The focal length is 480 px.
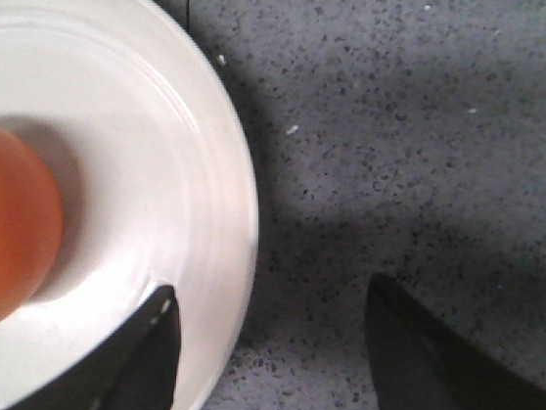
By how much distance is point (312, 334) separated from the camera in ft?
0.605

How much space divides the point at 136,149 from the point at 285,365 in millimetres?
101

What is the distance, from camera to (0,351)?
0.189 m

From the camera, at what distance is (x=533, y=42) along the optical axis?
0.185 meters

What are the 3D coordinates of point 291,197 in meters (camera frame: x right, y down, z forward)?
(0.007, -0.003, 0.187)

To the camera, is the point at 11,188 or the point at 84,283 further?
the point at 84,283

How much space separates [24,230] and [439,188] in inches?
5.70

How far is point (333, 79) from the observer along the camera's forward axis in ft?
0.617

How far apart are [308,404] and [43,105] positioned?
15.6 cm

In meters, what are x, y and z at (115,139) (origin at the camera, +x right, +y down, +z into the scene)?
(-0.062, -0.026, 0.190)

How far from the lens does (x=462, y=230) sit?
18.3cm

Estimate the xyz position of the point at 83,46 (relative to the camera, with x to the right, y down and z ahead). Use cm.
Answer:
(-7.4, -6.2, 18.7)

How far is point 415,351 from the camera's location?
8.4cm

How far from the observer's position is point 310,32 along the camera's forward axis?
189 millimetres

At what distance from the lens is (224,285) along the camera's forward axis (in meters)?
0.169

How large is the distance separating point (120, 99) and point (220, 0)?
5.7cm

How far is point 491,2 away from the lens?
0.186 metres

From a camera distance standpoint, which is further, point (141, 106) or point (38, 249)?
point (141, 106)

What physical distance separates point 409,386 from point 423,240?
102 mm

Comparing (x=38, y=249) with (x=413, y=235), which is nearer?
(x=38, y=249)

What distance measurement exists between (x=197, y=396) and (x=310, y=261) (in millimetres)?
62
